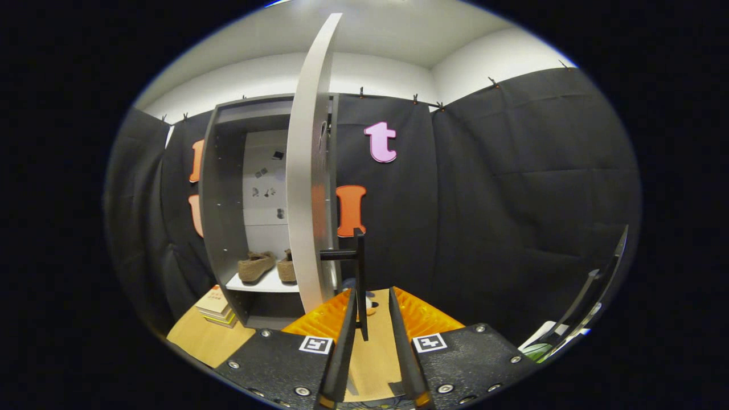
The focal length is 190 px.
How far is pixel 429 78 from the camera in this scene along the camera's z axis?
1233 mm

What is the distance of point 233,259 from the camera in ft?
1.552

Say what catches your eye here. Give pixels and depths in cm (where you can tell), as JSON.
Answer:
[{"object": "shoes", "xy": [256, 266], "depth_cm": 43.9}, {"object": "door", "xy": [307, 188]}, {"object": "cabinet", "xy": [219, 188], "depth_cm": 41.5}]

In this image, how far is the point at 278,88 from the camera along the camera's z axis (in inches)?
32.41

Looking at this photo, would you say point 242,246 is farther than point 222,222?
Yes

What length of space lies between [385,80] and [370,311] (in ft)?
5.781

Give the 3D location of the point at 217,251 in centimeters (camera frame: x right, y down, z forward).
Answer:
(-41.8, 12.4, 37.4)

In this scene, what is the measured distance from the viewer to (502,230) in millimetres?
684

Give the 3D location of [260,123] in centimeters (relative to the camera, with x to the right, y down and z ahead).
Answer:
(-34.3, -32.0, 45.0)

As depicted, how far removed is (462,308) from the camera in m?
0.859

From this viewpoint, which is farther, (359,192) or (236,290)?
(359,192)

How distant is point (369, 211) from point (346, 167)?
0.289 metres

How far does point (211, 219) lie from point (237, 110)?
345mm

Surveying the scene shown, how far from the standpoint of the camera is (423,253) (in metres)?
1.052

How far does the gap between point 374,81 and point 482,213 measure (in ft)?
4.309

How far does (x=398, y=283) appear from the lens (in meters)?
1.049

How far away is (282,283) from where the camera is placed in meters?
0.450

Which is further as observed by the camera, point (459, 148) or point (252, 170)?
point (459, 148)
